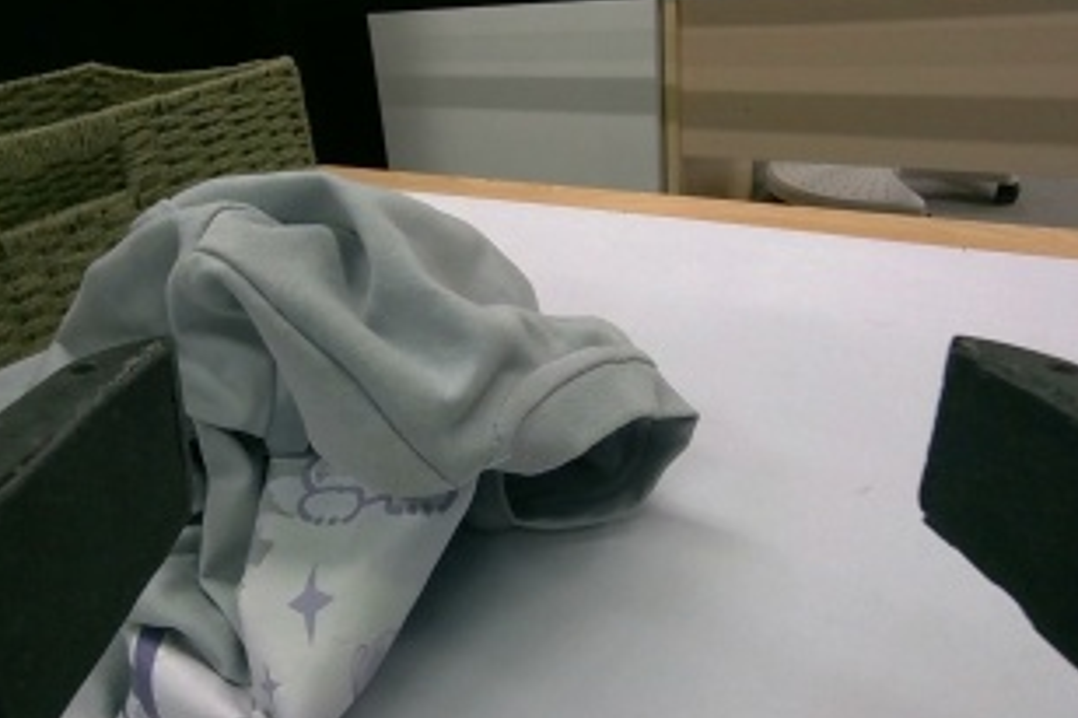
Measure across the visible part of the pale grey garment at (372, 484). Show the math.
Physical span ≈ 13.3 cm
Edges: (355, 186), (382, 651)
Span in the image = √((382 − 355)² + (651 − 186)²) = 466 px
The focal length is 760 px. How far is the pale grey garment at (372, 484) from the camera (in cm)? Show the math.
Depth = focal length × physical span / span in the image = 760 × 13.3 / 466 = 21.7 cm
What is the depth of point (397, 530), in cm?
21.6
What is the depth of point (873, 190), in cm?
174.7
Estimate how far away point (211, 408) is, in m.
0.232
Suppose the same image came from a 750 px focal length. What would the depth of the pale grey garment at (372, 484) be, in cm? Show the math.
Depth = focal length × physical span / span in the image = 750 × 13.3 / 466 = 21.4 cm
